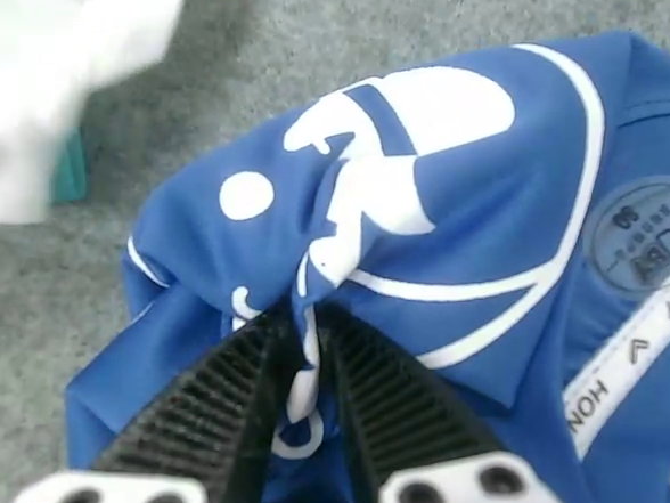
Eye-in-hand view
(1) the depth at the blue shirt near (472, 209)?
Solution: I'd estimate 11.1 cm.
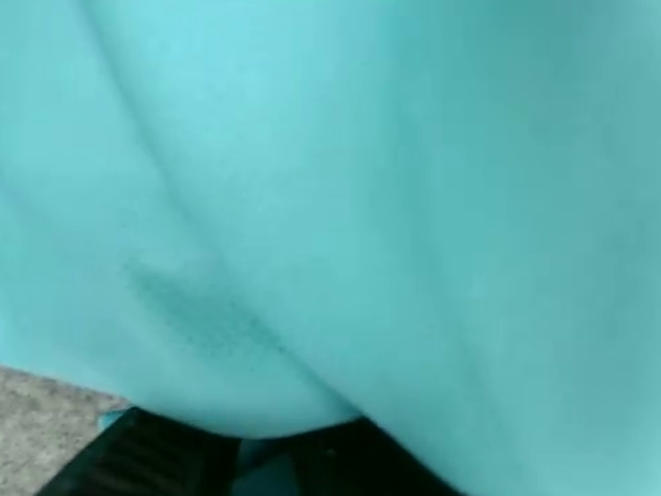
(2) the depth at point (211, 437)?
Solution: I'd estimate 9.6 cm.
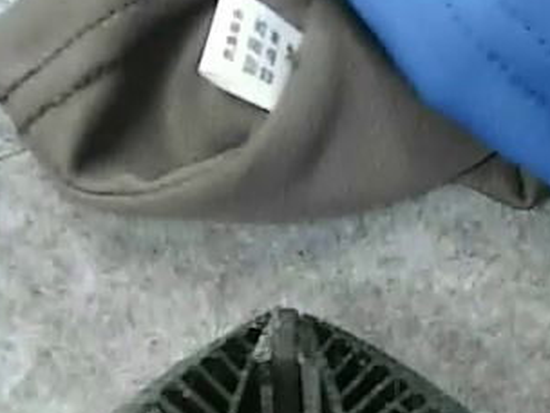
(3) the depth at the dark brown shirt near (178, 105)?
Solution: I'd estimate 14.4 cm.
